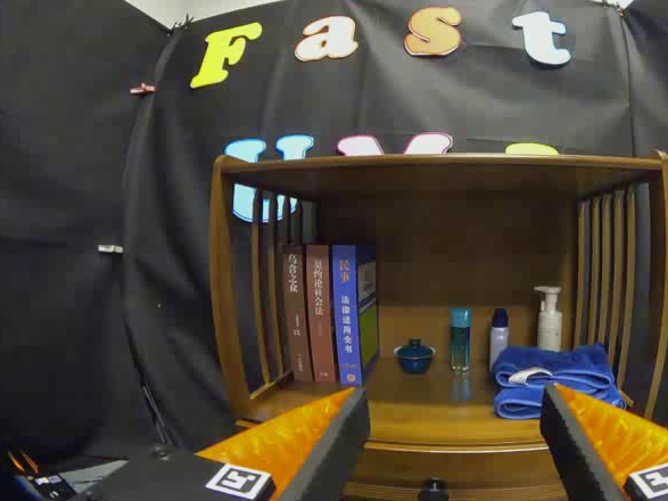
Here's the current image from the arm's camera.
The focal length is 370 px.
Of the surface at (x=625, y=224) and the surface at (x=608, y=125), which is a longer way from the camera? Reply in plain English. It would be the surface at (x=608, y=125).
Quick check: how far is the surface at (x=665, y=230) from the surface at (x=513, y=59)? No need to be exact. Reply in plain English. Straight line: 98 centimetres.
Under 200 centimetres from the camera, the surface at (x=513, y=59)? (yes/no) yes
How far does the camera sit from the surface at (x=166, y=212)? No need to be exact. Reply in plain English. I'd say 128 centimetres.
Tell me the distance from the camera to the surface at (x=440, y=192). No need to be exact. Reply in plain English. Approximately 63 centimetres.
